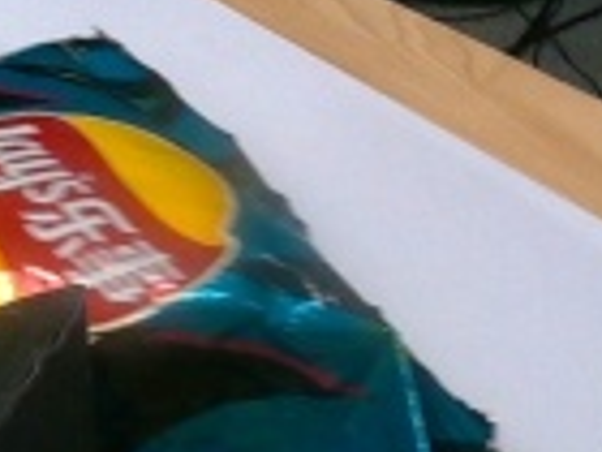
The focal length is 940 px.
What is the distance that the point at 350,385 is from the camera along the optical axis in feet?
0.453

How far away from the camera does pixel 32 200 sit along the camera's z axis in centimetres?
14.8

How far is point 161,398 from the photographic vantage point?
5.30 inches

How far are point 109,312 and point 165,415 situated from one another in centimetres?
1.8

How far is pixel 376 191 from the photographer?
0.339 meters

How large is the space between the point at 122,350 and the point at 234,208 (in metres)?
0.031

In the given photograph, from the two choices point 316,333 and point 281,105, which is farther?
point 281,105

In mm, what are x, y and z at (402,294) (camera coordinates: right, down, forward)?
(32, 22, 301)

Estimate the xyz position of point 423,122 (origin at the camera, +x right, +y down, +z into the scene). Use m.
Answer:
(0.047, -0.039, 0.368)

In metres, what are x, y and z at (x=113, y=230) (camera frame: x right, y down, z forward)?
(-0.029, 0.001, 0.142)

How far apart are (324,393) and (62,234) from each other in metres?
0.046

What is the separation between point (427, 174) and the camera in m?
0.345

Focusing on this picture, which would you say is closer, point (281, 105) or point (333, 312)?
point (333, 312)

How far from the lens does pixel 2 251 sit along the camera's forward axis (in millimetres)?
141

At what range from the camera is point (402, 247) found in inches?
12.50

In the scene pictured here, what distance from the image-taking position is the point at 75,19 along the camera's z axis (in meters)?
0.431

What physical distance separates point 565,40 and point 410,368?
4.931 ft

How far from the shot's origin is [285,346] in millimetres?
136

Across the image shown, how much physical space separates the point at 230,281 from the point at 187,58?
0.284m
